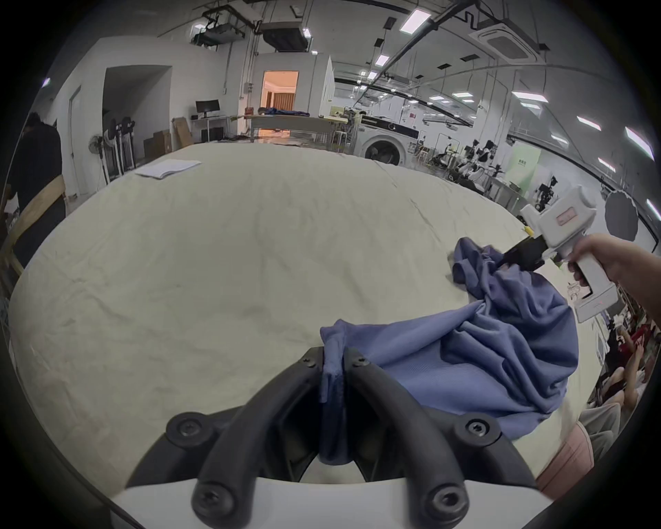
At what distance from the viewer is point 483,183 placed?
12.720ft

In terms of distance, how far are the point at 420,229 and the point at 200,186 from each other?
45.1 centimetres

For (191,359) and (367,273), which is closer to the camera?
(191,359)

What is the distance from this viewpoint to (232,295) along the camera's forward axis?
16.6 centimetres

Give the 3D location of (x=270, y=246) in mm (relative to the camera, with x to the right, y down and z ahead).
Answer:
(-73, -22, 227)

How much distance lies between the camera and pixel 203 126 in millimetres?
3721

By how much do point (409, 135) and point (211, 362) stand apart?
82.36 inches

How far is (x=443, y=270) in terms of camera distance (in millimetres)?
259

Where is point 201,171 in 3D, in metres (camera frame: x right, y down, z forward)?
(-0.333, -0.240, 0.393)

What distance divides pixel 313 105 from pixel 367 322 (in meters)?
6.920

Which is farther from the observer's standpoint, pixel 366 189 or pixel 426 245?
pixel 366 189

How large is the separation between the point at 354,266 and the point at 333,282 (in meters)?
0.041

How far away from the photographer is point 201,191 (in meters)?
0.310

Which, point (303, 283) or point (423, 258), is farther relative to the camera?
point (423, 258)

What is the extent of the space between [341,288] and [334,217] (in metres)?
0.148

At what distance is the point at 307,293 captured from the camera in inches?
7.34

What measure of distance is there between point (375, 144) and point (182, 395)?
81.41 inches

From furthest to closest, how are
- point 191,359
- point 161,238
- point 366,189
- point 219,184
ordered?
point 366,189, point 219,184, point 161,238, point 191,359

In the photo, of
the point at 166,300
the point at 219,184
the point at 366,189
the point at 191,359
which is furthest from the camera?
the point at 366,189

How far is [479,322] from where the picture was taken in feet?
0.427

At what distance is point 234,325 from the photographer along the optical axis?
0.146m

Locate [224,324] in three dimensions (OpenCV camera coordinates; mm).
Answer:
(-89, 50, 144)

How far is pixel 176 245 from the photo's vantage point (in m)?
0.196
